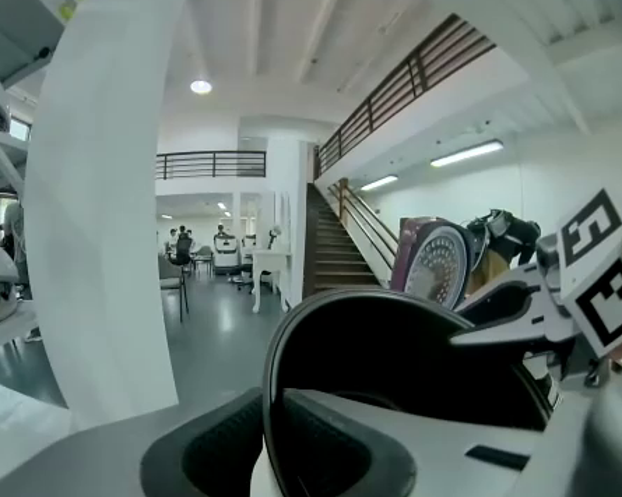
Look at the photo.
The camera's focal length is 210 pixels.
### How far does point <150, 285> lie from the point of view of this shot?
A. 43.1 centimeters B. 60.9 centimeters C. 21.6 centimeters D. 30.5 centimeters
A

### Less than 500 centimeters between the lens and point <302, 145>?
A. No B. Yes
B

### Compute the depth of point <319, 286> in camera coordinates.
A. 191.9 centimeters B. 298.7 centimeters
B

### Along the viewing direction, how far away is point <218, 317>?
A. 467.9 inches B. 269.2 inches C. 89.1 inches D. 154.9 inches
C

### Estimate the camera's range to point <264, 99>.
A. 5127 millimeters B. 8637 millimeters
A

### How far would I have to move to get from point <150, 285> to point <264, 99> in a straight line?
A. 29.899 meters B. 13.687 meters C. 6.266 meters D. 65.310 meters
C

